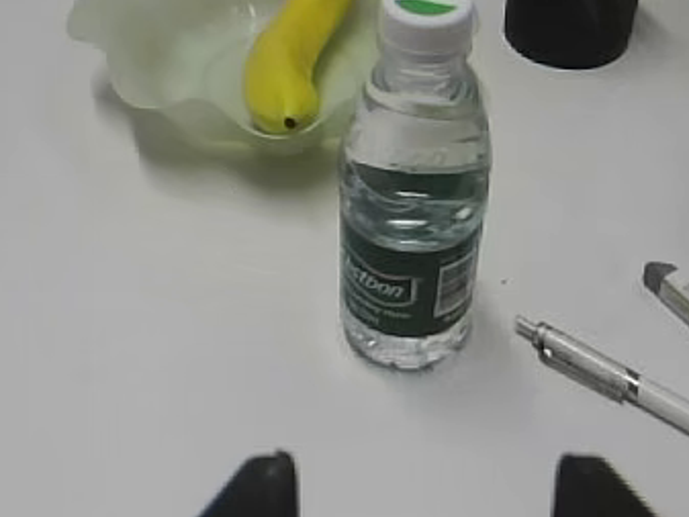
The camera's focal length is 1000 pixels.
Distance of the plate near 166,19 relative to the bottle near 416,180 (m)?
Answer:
Roughly 0.283 m in a straight line.
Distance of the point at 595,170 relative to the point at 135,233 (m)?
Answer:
Roughly 0.239 m in a straight line.
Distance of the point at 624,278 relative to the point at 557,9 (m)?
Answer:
Roughly 0.178 m in a straight line.
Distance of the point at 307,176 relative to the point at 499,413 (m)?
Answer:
Roughly 0.171 m in a straight line.
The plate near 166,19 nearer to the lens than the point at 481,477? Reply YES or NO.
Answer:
NO
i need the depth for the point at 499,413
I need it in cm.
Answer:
Estimated at 42.1 cm.
